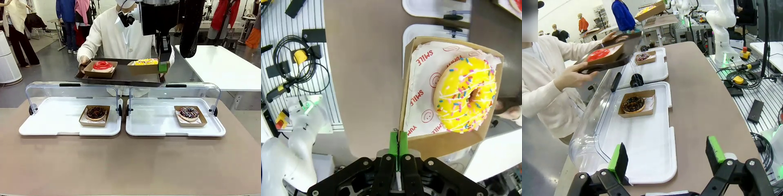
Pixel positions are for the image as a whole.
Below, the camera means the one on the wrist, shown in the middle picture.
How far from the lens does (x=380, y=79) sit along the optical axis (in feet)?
1.632

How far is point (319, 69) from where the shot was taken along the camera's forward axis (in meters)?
0.598

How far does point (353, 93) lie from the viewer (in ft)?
1.690

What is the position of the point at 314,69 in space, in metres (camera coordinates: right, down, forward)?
(-0.341, -0.141, 0.584)

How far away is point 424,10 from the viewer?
37.7 centimetres

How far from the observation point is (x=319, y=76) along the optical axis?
61.4 cm

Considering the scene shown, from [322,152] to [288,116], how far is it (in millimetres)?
1513

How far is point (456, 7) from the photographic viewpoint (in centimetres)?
37.4

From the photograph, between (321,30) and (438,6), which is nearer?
(438,6)

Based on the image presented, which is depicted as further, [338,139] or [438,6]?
[338,139]

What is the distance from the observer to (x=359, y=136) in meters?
0.612

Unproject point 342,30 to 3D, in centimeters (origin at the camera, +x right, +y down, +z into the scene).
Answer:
(-15.4, -21.8, 40.7)

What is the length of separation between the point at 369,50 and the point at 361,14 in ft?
0.397

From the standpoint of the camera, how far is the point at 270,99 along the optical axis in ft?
1.942

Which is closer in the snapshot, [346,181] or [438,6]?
[346,181]

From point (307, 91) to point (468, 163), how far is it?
1071 millimetres

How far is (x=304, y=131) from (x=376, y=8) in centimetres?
52.9
